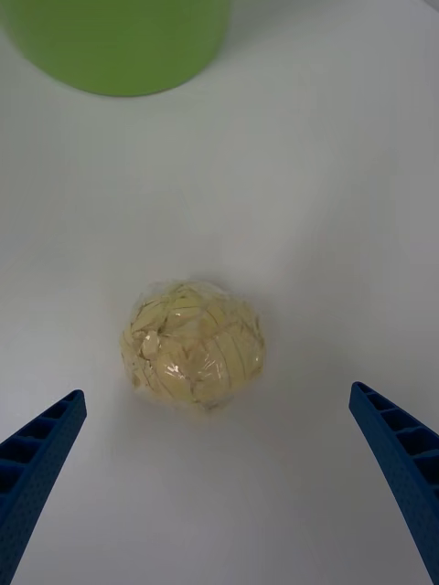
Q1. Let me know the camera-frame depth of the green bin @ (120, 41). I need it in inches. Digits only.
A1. 7.1

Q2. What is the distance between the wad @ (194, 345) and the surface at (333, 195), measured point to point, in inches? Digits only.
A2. 5.7

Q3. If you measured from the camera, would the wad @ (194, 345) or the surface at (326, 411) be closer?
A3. wad @ (194, 345)

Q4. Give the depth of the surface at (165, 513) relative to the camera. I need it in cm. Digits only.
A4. 18.5

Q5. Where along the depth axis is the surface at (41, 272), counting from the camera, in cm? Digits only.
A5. 19.6

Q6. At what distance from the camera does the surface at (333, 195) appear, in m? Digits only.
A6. 0.229

